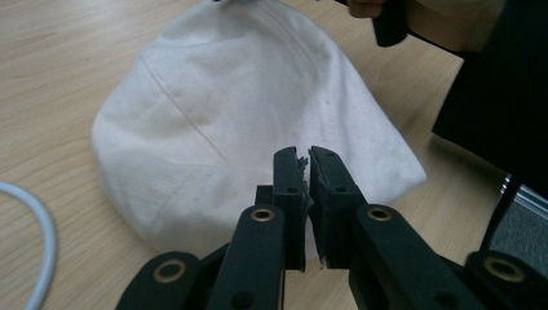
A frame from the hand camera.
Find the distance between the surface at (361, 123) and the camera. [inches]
About 5.5 in
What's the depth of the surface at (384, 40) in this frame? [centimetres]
About 21.2 cm
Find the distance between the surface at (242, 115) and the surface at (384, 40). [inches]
About 4.8 in
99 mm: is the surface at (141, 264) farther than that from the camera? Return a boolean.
True
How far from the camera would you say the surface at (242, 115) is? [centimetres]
About 19.5 cm
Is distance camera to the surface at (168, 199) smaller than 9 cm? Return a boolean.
False
